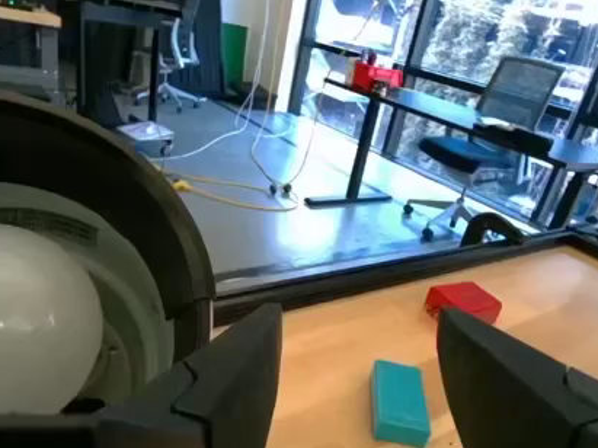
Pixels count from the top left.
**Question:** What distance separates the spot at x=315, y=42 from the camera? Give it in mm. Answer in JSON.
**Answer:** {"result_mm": 5117}

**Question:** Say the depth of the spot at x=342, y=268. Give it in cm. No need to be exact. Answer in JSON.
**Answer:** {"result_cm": 46}

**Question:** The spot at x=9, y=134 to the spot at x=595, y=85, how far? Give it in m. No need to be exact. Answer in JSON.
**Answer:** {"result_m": 3.84}

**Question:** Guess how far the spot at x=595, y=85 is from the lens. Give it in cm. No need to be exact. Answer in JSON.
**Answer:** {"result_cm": 319}

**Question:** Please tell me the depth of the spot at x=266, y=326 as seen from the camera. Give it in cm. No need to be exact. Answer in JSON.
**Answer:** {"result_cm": 9}

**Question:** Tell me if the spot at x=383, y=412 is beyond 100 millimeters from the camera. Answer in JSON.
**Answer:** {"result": true}

